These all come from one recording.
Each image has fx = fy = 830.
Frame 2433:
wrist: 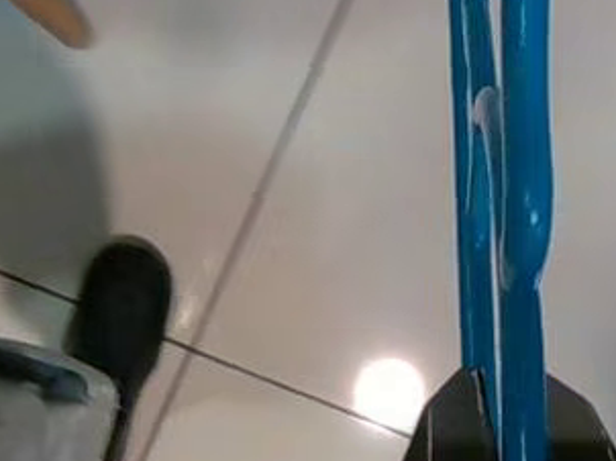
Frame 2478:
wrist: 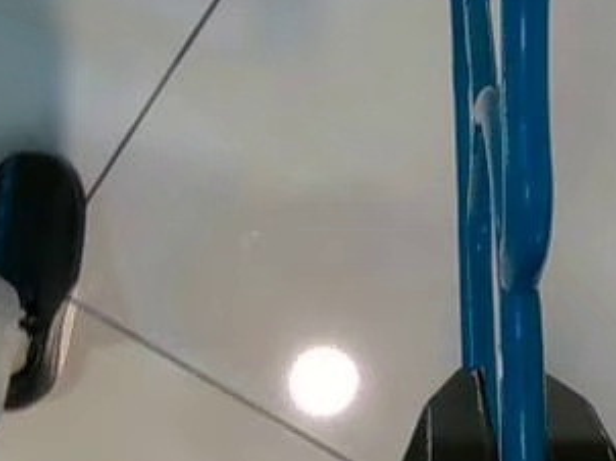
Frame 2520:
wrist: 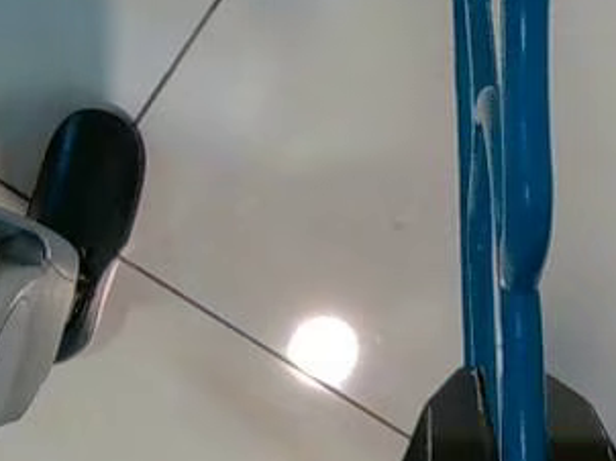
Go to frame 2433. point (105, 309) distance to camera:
622 millimeters
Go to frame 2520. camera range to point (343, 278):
646 millimeters
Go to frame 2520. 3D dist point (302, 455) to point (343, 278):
152 millimeters
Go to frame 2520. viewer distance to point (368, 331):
648 millimeters
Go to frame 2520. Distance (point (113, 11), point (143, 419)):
308 millimeters
